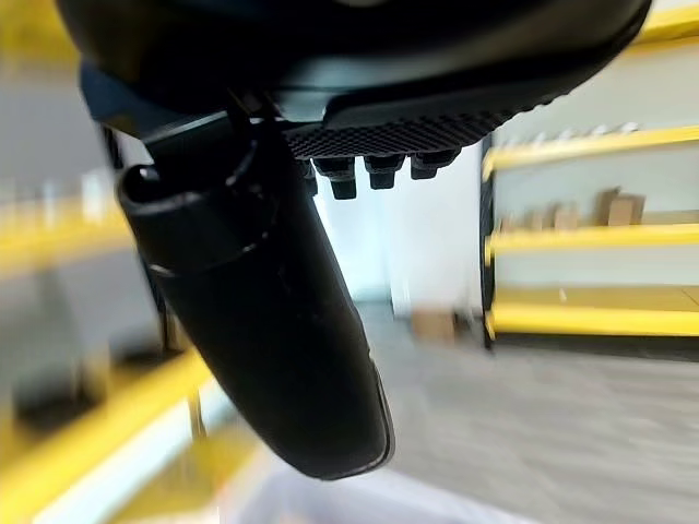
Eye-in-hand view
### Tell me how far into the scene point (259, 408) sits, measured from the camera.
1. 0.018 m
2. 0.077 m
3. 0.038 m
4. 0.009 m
2

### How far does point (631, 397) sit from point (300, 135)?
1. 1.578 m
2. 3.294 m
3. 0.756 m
1

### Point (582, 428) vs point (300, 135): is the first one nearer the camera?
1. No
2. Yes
1

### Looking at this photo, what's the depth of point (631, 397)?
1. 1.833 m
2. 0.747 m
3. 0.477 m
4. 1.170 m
4

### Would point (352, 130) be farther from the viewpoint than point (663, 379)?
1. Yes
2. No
2

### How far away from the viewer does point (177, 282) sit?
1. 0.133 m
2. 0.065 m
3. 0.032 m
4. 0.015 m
2

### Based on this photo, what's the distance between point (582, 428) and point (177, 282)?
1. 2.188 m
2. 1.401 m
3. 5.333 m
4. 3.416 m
2

